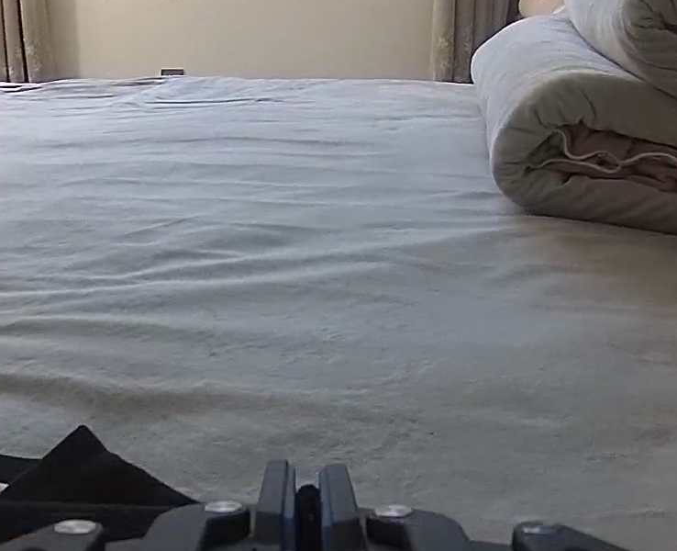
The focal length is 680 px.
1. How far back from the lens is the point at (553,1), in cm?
165.5
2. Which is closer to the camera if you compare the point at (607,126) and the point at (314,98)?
point at (607,126)
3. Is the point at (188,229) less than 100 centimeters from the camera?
yes
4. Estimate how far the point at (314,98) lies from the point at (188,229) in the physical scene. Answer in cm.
61.3
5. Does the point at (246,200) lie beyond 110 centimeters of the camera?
no
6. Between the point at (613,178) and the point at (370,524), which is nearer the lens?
point at (370,524)
